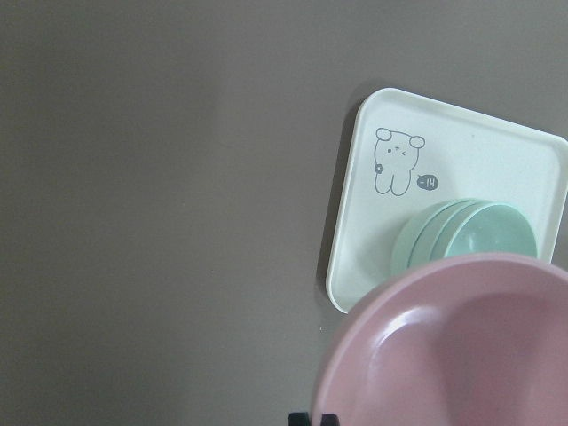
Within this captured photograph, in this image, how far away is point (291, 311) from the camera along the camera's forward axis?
0.395 m

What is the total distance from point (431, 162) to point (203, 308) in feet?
0.890

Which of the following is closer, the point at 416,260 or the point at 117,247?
the point at 117,247

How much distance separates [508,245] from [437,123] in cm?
14.0

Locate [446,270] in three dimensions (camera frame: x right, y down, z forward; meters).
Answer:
(0.075, 0.025, 0.190)

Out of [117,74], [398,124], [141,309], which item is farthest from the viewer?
[398,124]

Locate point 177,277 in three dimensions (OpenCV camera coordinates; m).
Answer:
(-0.090, 0.052, 0.350)

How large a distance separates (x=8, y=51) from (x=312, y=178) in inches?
9.90

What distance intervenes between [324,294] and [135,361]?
0.181 meters

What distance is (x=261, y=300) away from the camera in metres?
0.382

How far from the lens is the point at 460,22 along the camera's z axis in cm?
41.9

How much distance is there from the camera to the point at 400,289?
0.591ft

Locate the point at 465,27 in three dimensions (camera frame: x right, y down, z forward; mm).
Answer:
(185, -193, 422)

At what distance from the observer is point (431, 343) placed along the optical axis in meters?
0.214

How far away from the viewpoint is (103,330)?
1.095 feet

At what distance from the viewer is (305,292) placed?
0.398 metres

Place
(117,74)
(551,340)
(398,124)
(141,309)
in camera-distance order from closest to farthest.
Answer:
(551,340), (117,74), (141,309), (398,124)

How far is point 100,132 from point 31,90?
52mm

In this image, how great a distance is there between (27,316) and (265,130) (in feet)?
0.781

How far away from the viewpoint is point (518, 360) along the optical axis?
8.22 inches

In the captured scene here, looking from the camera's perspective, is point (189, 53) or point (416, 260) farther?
point (416, 260)

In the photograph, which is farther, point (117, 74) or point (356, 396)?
point (117, 74)

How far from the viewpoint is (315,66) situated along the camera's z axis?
0.368 m
